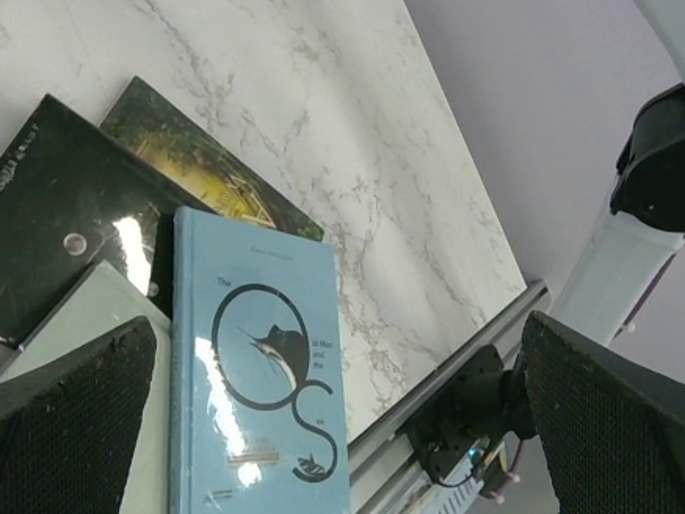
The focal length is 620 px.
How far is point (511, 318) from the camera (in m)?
0.81
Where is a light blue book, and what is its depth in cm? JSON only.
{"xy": [257, 364], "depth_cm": 43.1}
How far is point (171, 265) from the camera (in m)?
0.43
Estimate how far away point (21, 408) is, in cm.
9.0
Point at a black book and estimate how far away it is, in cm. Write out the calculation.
Location: (69, 201)
Edges: (6, 344), (139, 159)
Apparent size = √((139 − 6)² + (344 − 159)²) = 228 px
Physical size ≈ 14.7 cm
Depth = focal length × physical size / apparent size = 620 × 14.7 / 228 = 40.0 cm
